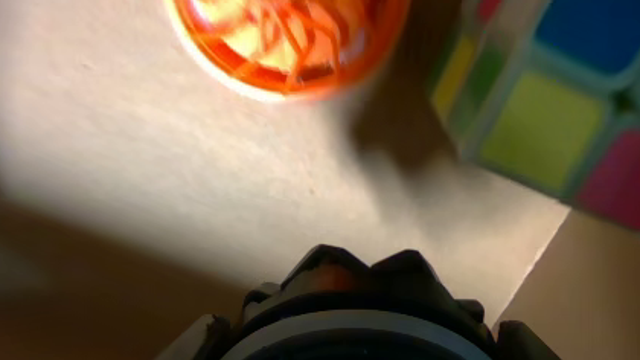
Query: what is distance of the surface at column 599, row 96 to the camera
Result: Roughly 7.3 cm.
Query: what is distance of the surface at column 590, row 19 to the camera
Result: Roughly 6.8 cm.
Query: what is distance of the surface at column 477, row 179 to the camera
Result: Roughly 13.4 cm.
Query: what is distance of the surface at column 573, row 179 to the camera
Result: Roughly 7.8 cm.
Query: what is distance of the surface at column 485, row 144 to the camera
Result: Roughly 7.9 cm.
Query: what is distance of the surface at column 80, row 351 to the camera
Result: Roughly 17.4 cm.
